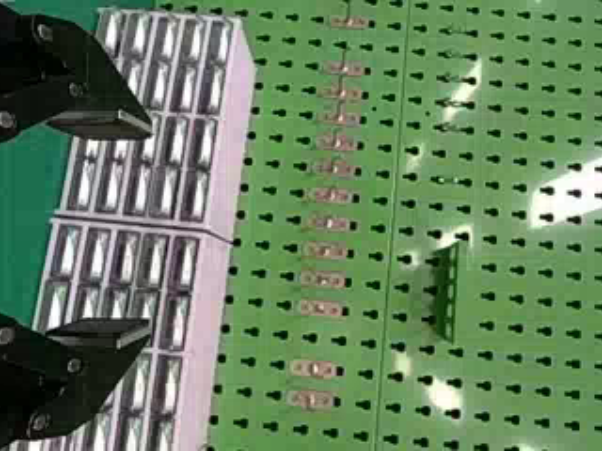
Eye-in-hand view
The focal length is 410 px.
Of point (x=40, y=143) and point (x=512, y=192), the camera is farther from point (x=512, y=192).
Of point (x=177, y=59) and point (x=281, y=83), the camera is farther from point (x=281, y=83).
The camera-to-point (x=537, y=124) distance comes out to 72 centimetres.
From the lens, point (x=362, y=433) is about 67 centimetres away.
